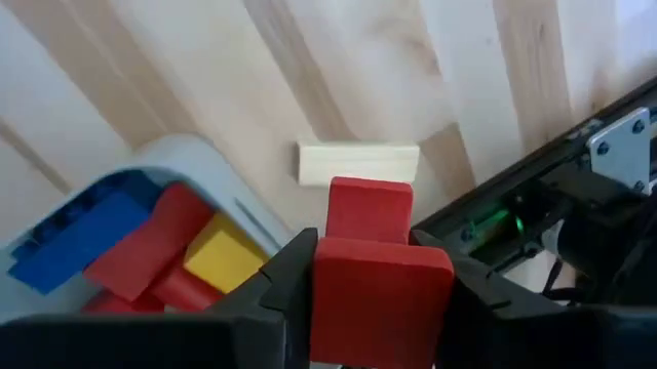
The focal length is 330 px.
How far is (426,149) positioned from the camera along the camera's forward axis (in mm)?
229

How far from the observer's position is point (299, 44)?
0.181 metres

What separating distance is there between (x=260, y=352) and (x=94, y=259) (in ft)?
0.552

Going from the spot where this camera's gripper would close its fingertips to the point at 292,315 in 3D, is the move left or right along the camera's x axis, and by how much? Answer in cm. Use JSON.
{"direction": "left", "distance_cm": 1.9}

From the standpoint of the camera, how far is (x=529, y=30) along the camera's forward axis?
0.213 metres

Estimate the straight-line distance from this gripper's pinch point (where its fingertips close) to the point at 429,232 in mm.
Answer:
144

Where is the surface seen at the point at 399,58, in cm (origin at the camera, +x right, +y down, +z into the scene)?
(3.9, -7.7, 19.8)

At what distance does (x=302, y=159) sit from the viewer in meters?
0.198

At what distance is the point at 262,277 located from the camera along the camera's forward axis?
0.071 meters

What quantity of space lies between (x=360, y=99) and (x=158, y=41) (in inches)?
4.41

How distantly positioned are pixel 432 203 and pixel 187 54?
0.614ft

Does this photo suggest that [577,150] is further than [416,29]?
Yes

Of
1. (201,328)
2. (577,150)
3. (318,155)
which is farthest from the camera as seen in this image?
(577,150)

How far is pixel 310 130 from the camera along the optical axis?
7.95 inches

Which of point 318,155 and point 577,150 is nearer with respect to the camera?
point 318,155

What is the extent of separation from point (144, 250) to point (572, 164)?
0.901 ft

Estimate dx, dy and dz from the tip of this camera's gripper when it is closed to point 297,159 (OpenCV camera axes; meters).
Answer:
(-0.034, -0.035, 0.098)

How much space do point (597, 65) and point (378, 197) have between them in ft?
0.824

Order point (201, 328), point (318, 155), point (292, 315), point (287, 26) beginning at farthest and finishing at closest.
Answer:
point (318, 155), point (287, 26), point (292, 315), point (201, 328)

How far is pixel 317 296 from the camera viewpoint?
7.4 cm

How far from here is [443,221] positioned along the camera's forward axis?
24.2cm

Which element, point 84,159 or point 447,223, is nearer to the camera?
point 84,159

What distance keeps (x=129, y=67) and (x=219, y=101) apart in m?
0.045

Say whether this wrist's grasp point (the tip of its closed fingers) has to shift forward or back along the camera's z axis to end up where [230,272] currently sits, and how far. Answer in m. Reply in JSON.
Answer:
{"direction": "forward", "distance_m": 0.073}

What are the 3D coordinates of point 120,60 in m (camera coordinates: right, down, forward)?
(-0.106, -0.062, 0.163)

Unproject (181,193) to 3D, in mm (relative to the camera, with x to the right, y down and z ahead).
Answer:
(-83, 4, 178)

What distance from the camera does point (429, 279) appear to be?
72mm
